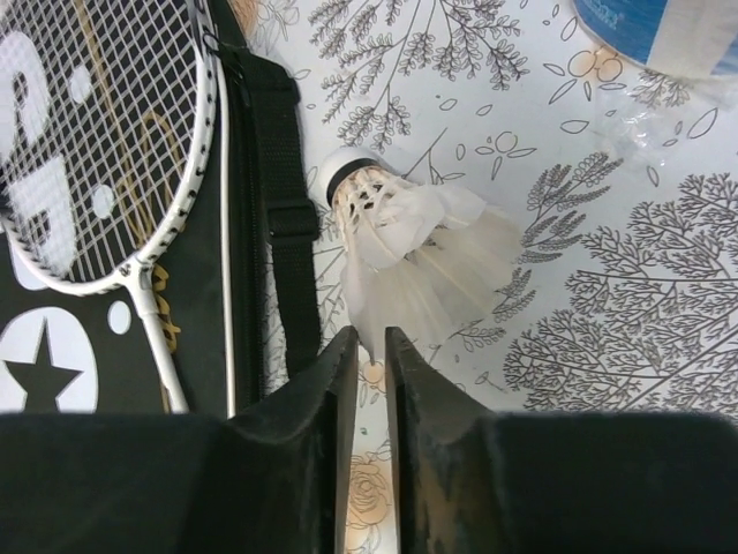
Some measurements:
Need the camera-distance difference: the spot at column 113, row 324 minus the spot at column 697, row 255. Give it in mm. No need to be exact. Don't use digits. one hundred millimetres
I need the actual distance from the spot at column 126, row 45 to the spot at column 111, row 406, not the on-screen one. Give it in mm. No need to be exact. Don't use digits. one hundred ninety-four millimetres
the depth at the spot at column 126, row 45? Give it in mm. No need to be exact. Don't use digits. two hundred thirty-eight millimetres
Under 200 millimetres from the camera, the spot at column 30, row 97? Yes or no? no
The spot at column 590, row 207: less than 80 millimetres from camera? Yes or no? no
